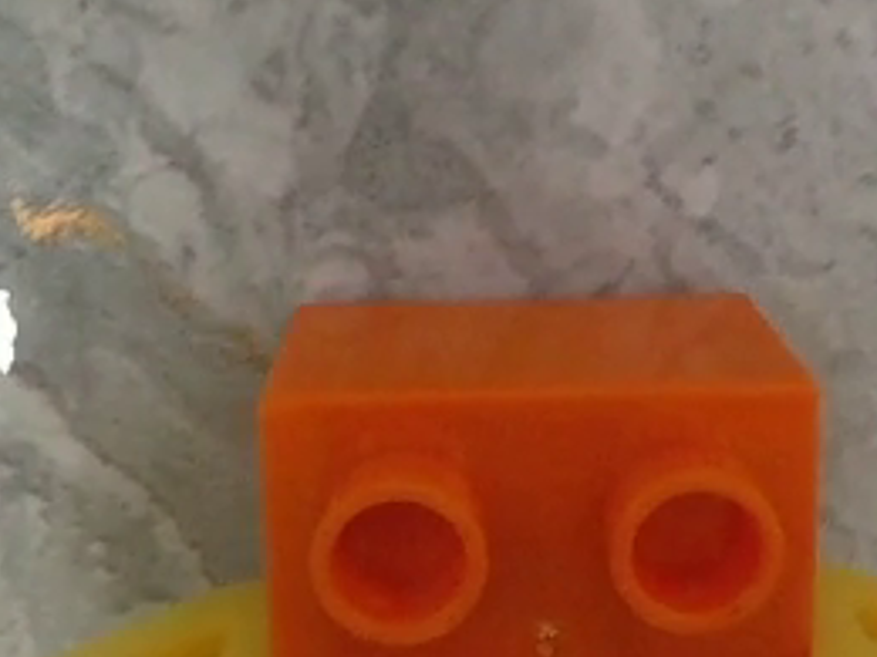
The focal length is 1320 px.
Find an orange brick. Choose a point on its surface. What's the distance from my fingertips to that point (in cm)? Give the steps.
Where the fingertips would meet: at (535, 645), depth ≈ 9.3 cm
Orange brick: at (541, 507), depth ≈ 7.0 cm
Forward = object depth - fingertip depth = 7.0 - 9.3 = -2.3 cm
Right of the fingertips ≈ 0.0 cm
Down from the fingertips ≈ -1.6 cm
Straight-line distance = sqrt(forward^2 + right^2 + down^2) = sqrt((-2.3)^2 + 0.0^2 + (-1.6)^2) = 2.8 cm
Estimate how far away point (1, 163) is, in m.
0.088
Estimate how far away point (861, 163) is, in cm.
9.4
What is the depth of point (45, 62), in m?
0.087
